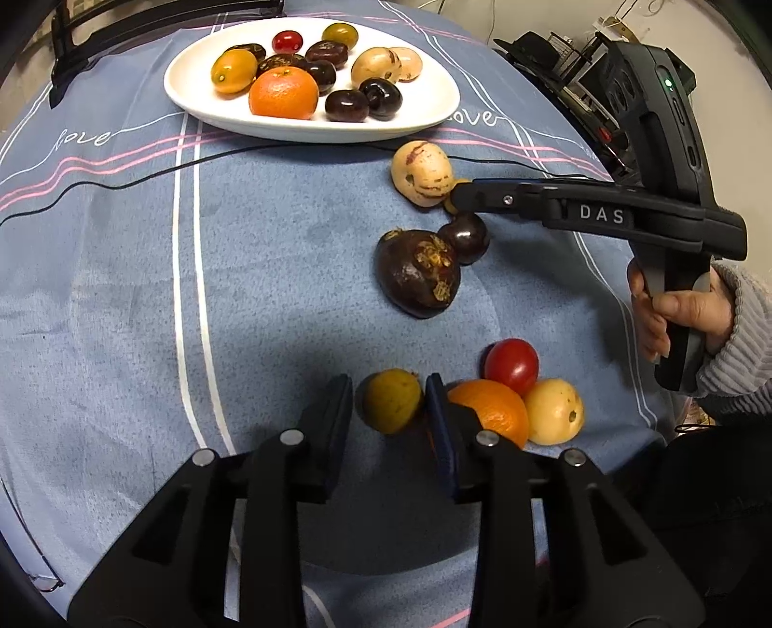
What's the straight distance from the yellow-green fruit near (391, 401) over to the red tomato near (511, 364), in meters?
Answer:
They're about 0.063 m apart.
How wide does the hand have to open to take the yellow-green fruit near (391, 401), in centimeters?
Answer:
2.3 cm
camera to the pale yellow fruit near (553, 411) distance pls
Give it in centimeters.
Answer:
12.1 cm from the camera.
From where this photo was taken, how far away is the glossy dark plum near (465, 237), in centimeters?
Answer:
Maybe 16.1 cm.
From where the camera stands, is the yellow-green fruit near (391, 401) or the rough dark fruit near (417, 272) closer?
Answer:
The yellow-green fruit is nearer.
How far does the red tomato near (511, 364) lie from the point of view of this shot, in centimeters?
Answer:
13.3 cm, roughly.
